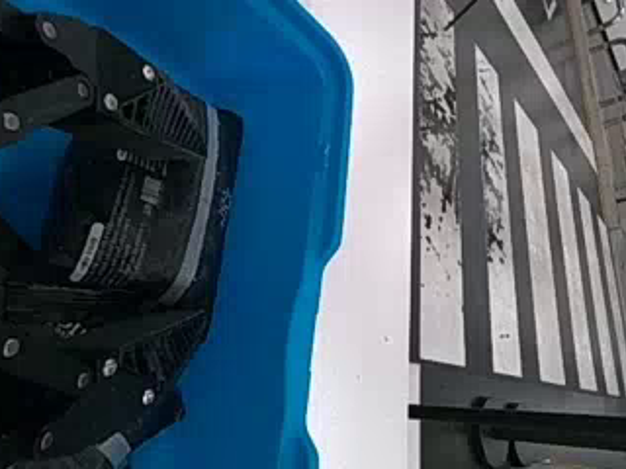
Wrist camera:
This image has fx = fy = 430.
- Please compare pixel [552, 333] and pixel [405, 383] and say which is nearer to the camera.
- That's pixel [405, 383].
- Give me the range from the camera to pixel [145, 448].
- Looks like 19.7 cm.
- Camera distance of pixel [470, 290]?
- Somewhere near 213.1 cm.
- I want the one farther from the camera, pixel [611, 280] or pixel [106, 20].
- Pixel [611, 280].
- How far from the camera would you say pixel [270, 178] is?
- I'd estimate 22.5 cm.
